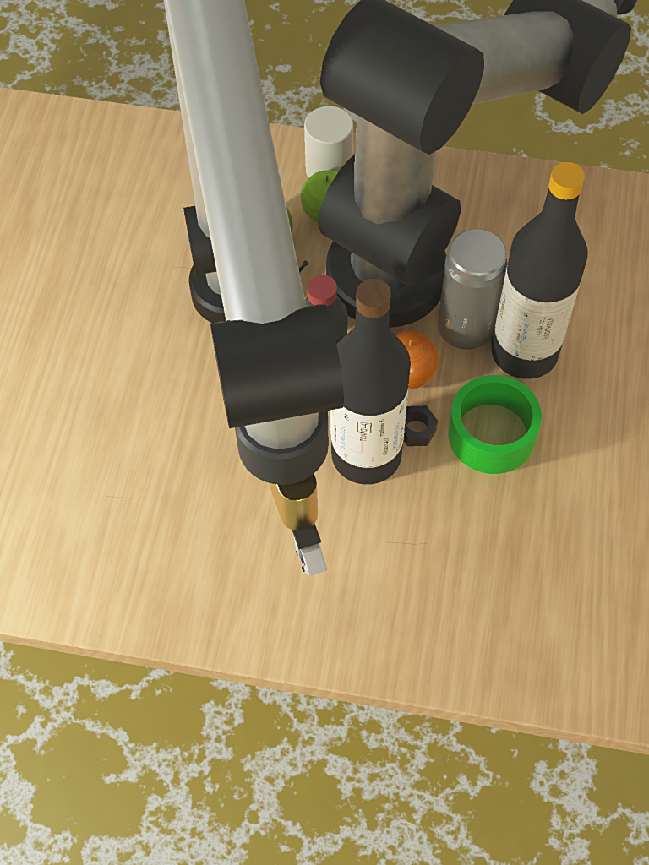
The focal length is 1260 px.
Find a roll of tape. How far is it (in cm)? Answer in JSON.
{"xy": [504, 397], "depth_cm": 136.9}
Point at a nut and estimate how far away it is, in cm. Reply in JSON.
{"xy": [423, 417], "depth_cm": 136.8}
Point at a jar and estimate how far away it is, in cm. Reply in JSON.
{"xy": [471, 288], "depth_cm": 131.2}
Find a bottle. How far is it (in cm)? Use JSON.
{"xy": [371, 392], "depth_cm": 117.6}
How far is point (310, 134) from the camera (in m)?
1.47
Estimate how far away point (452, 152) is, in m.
1.56
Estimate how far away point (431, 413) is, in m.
1.36
